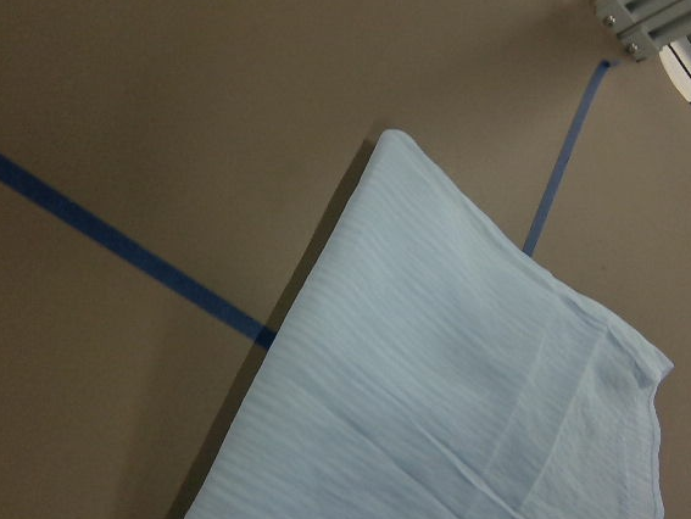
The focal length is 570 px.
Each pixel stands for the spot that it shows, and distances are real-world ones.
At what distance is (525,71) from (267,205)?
240 millimetres

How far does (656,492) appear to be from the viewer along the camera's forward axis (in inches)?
17.11

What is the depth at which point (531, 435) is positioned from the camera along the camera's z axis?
37.9 cm

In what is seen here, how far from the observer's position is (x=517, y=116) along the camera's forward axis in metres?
0.417

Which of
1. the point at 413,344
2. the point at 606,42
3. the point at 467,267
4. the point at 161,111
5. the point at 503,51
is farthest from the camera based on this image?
the point at 606,42

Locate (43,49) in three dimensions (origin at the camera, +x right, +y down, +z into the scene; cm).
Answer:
(-14.1, -9.8, 27.1)

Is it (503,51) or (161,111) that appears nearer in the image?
(161,111)

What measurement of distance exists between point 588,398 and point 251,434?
258mm

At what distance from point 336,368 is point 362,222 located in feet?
0.286

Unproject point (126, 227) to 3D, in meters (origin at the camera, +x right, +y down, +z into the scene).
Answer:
(-0.105, -0.015, 0.276)

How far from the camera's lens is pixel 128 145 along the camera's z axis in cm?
28.3

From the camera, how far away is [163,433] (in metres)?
0.270

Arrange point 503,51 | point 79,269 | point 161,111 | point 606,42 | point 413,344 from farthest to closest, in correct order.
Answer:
point 606,42 > point 503,51 > point 413,344 > point 161,111 > point 79,269

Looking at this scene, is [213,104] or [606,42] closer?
[213,104]

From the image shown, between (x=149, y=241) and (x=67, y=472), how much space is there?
4.30 inches

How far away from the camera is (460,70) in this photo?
0.395 metres

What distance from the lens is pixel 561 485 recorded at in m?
0.385

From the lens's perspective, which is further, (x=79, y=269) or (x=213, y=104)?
(x=213, y=104)

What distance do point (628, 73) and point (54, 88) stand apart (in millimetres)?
447

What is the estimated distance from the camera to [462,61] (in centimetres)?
39.8

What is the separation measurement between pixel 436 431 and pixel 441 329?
0.063 metres

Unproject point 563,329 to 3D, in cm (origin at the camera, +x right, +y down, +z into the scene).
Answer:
(16.0, 5.1, 41.0)

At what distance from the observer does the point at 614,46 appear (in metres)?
0.483
